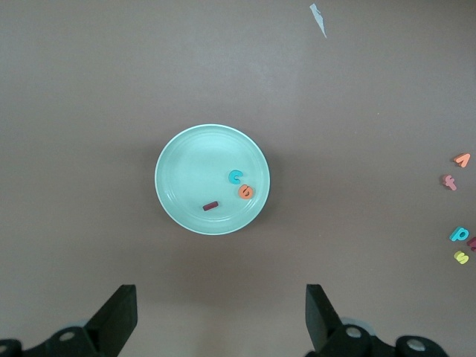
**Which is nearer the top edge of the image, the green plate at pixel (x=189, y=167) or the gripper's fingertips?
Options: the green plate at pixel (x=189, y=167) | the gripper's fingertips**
the green plate at pixel (x=189, y=167)

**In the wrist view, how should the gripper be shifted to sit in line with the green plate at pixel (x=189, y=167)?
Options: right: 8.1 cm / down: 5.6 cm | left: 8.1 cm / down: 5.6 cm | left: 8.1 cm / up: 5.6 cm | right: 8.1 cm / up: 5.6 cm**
left: 8.1 cm / up: 5.6 cm

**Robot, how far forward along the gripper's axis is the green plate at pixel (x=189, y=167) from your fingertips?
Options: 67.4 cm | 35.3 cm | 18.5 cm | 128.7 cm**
35.3 cm

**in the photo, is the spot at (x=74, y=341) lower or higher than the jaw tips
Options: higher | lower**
lower

